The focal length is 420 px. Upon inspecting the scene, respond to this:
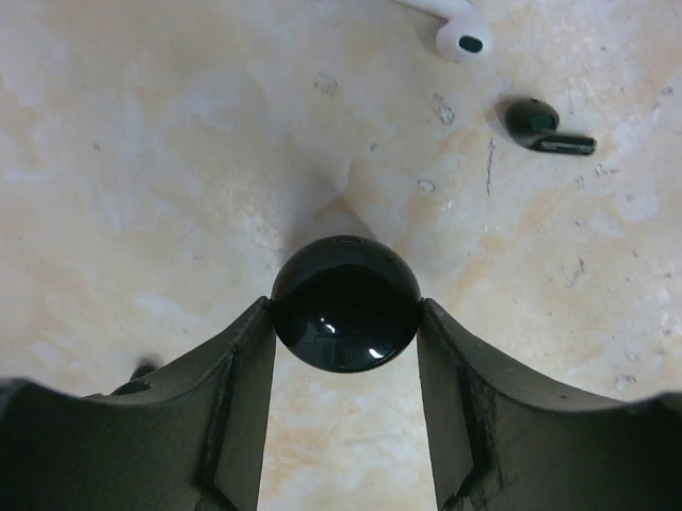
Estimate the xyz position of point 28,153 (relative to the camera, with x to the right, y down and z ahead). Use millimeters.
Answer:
(-114, -37, 147)

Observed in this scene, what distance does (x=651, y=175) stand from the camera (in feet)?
0.454

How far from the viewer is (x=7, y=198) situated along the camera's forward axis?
156 mm

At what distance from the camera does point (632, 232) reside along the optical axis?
14.8cm

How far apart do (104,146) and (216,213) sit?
44mm

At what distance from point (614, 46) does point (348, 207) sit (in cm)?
9.4

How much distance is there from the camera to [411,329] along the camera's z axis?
0.430ft

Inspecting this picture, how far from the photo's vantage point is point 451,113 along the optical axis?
13.3 cm

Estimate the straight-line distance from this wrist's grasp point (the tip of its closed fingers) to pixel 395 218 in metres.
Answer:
0.037

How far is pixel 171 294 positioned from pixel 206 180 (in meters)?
0.054

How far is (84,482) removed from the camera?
47 millimetres

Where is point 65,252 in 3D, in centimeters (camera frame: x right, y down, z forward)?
(-11.3, -0.1, 16.6)

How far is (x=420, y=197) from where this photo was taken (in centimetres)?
14.7

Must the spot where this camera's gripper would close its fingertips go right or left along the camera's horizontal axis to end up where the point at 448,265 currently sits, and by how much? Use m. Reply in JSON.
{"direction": "right", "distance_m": 0.038}

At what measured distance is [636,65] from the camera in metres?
0.123

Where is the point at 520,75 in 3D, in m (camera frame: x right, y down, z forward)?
(0.053, -0.056, 0.126)

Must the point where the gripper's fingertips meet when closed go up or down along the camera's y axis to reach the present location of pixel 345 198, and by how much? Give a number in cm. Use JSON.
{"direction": "up", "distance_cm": 4.0}

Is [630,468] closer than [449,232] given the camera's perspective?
Yes

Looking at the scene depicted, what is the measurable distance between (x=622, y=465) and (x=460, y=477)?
55mm

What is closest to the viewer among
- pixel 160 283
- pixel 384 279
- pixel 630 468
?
pixel 630 468

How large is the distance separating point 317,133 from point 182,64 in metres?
0.047

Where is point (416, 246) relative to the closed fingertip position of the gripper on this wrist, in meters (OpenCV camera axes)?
(0.025, -0.023, 0.007)

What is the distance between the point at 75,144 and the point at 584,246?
187mm

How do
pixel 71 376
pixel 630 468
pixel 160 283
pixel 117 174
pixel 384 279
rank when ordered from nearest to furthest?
pixel 630 468, pixel 384 279, pixel 117 174, pixel 160 283, pixel 71 376

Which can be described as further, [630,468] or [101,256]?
[101,256]

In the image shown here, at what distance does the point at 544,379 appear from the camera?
3.14 inches

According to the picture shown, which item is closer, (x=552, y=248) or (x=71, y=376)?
(x=552, y=248)
